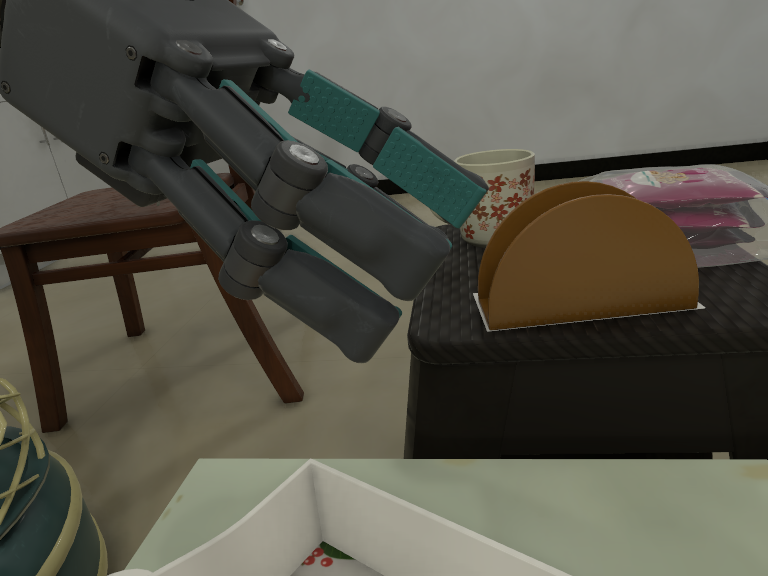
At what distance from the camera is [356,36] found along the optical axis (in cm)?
272.7

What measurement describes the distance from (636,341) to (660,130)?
276.8 centimetres

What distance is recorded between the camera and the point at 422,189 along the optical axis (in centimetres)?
22.4

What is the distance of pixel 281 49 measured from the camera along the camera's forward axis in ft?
0.699

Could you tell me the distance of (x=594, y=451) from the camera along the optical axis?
42.6 centimetres

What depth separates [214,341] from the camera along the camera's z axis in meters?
1.548

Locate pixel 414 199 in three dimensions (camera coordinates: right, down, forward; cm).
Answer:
(16.3, -47.3, 285.0)

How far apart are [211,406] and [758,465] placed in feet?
3.643

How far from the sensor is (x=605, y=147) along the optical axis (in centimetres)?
278.6

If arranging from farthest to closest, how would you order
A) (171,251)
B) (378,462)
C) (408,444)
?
1. (171,251)
2. (408,444)
3. (378,462)

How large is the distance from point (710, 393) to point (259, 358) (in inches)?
36.78

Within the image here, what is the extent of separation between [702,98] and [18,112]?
320.9cm

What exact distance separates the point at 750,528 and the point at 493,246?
9.87 inches

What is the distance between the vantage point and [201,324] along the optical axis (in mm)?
1672

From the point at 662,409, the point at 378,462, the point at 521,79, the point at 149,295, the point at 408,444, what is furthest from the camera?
the point at 521,79

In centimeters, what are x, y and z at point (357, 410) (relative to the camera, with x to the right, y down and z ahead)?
(-5.7, 26.4, 114.7)

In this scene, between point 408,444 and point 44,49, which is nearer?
point 44,49

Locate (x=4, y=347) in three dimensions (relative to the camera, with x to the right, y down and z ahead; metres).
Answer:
(-1.209, 0.190, 1.697)

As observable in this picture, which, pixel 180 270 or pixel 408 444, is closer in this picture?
pixel 408 444

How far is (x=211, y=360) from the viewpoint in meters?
1.441

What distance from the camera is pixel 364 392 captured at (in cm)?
120.7

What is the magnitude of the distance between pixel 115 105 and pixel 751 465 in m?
0.397
